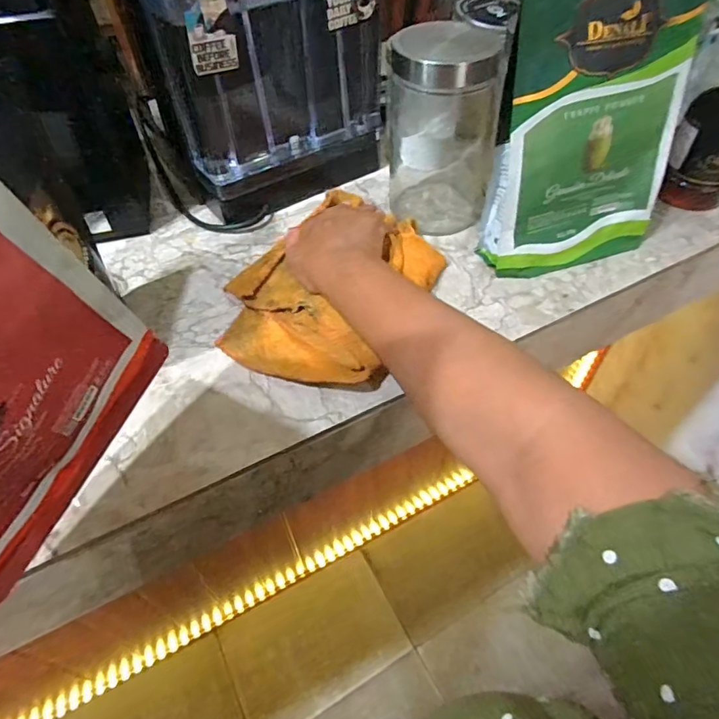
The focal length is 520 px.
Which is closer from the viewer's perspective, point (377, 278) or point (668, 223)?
point (377, 278)

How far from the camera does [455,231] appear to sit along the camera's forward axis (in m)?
0.538

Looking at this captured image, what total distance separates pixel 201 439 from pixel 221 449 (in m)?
0.018

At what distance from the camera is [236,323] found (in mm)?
464

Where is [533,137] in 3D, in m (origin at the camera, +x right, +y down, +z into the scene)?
(0.142, -0.182, 0.401)

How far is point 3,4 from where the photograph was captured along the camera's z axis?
424 mm

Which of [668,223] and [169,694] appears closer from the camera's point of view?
[668,223]

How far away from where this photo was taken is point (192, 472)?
15.05 inches

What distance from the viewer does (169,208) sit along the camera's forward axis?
1.899 feet

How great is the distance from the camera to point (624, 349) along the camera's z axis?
1.164 m

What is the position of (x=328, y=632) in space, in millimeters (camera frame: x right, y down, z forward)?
(-76, 667, 1342)

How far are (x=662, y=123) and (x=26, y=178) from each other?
22.73 inches

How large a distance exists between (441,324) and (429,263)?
6.14 inches

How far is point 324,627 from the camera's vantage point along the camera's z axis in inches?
52.99

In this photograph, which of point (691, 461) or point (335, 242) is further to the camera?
point (691, 461)

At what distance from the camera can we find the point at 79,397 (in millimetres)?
270

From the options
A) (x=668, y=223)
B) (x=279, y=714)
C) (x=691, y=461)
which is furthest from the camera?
(x=279, y=714)

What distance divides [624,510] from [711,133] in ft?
1.529

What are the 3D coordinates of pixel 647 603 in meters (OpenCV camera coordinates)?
(0.113, 0.094, 0.209)

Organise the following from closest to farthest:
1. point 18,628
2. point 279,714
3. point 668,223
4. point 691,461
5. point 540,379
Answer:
point 540,379 → point 18,628 → point 668,223 → point 691,461 → point 279,714

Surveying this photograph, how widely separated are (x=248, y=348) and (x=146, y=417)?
0.096 meters

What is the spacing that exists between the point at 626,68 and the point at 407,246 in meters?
0.230

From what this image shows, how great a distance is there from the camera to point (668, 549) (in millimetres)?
209
